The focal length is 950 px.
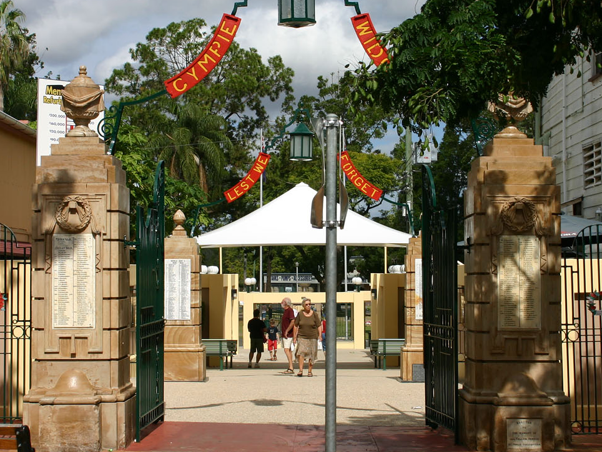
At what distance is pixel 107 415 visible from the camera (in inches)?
424

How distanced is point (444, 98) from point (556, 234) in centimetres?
363

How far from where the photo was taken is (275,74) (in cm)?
5087

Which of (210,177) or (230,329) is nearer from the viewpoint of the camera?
(230,329)

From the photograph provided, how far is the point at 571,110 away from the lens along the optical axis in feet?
75.2

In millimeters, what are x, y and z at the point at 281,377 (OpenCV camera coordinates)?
(-435, 3350, 21029)

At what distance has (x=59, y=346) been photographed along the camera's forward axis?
10.8 meters

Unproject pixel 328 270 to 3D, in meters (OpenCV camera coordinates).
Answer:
(0.18, 0.29, 6.18)

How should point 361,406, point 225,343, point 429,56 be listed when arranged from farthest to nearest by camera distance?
point 225,343 → point 361,406 → point 429,56

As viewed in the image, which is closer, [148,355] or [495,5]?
[495,5]

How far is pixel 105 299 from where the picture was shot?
10835 mm

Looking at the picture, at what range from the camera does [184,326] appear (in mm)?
19781

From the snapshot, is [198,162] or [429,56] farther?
[198,162]

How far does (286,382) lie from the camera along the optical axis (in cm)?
1965

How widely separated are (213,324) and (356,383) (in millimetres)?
6227

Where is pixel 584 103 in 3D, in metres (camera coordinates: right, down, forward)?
(6.56, -2.83, 21.96)

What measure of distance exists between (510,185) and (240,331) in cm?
2502

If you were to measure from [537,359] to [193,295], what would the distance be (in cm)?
1046

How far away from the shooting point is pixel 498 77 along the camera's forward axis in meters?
7.83

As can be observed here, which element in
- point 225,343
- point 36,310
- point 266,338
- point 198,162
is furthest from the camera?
point 198,162

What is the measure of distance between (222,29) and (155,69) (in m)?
35.7

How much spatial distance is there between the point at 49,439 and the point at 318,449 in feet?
10.00

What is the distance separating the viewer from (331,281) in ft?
20.2
